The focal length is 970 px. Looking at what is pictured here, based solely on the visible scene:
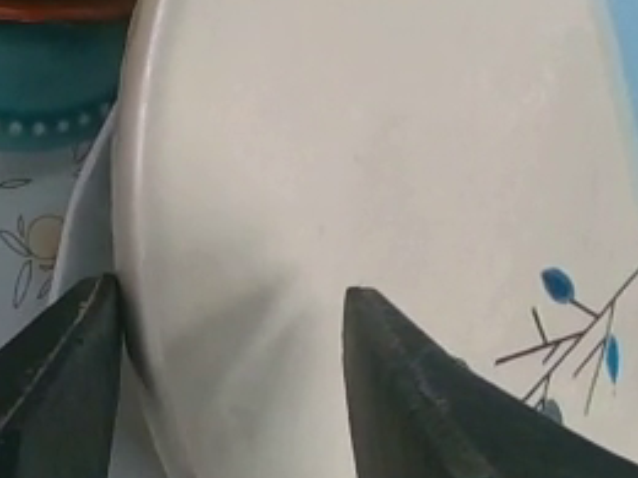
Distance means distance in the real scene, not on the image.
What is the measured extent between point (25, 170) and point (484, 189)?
9.9 cm

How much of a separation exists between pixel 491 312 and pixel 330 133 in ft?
0.215

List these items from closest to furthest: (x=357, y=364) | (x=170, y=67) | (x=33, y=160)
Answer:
(x=357, y=364) < (x=170, y=67) < (x=33, y=160)

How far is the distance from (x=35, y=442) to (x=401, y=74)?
0.125 metres

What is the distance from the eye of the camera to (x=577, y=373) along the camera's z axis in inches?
9.57

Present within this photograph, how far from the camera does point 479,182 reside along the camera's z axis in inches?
8.40

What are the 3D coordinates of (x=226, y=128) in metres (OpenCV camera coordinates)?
(-0.016, -0.019, 0.161)

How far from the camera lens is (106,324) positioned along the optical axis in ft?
0.417

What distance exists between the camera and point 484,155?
8.39 inches

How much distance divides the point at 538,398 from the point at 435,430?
15.1cm

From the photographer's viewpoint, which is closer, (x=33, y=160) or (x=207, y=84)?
(x=207, y=84)

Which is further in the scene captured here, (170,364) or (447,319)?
(447,319)

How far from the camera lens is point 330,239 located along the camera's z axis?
182 mm

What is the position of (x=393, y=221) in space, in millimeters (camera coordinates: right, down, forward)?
(15, -4, 195)

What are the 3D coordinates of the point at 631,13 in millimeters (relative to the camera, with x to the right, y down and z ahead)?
(77, -56, 240)

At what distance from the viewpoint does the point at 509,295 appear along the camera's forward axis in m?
0.224

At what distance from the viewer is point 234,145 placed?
0.162 m

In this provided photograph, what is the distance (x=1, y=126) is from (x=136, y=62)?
4.2cm

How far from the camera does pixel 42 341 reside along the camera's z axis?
0.112 meters

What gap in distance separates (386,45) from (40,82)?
6.7 cm

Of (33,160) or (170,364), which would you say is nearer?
(170,364)

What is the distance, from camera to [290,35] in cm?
17.0

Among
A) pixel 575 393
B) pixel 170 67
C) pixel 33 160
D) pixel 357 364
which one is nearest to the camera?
pixel 357 364
